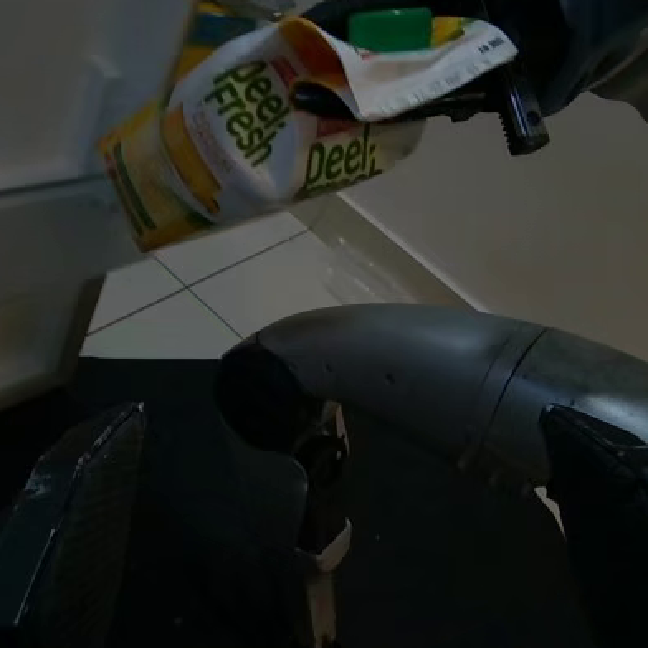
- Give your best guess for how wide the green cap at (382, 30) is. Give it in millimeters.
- 15 millimeters
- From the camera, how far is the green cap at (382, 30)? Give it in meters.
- It's roughly 0.240 meters from the lens.
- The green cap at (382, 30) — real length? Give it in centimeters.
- Estimated 2.9 centimeters.
